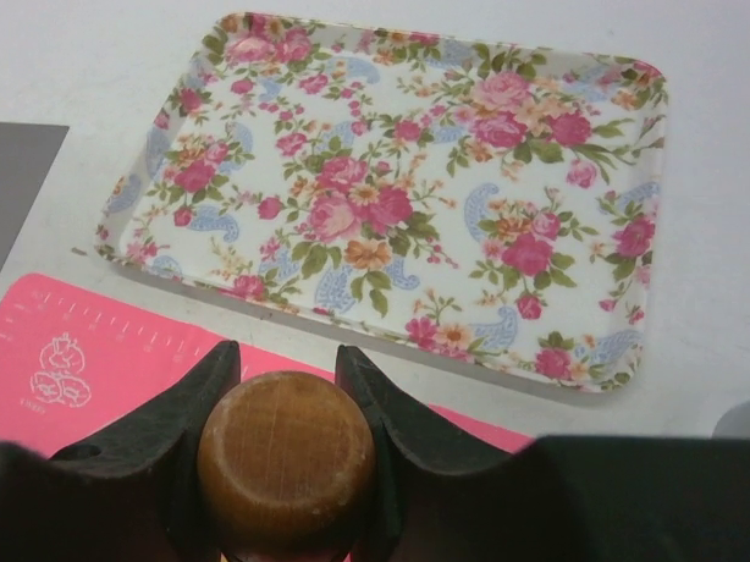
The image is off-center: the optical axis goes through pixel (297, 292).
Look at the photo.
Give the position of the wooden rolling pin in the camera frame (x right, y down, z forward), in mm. (-2, 24, 79)
